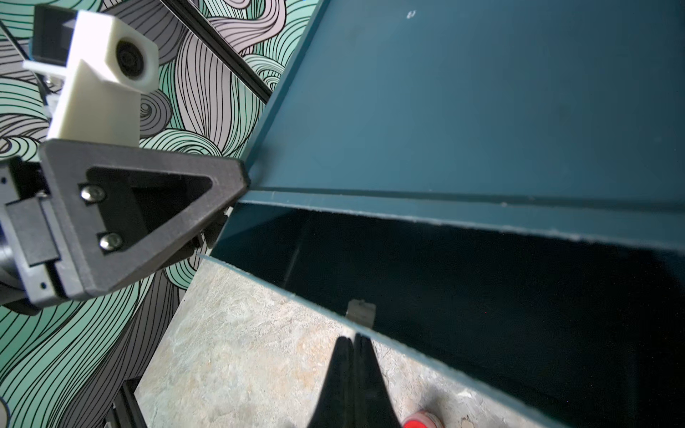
farther item, pixel [138, 18] vs pixel [152, 226]: Pixel [138, 18].
pixel [159, 391]–pixel [445, 75] distance: 0.650 meters.
depth at pixel [194, 107]: 0.593 meters.
far object pixel [159, 391] vs pixel [275, 193]: Pixel [159, 391].
3D distance between pixel [152, 226] and pixel [275, 193]: 0.074 meters.
pixel [445, 75] observed depth: 0.087 meters.
depth of pixel [438, 116]: 0.082 meters.
